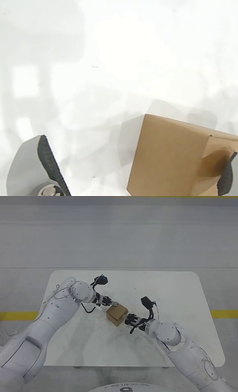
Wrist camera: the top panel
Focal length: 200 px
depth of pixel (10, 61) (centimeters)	14.1
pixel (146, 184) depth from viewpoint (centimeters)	15.3
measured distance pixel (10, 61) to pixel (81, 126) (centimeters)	6.4
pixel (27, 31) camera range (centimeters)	14.4
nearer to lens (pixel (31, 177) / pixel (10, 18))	pixel (31, 177)
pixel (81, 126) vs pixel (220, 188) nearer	pixel (220, 188)
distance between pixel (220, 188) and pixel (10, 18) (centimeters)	16.2
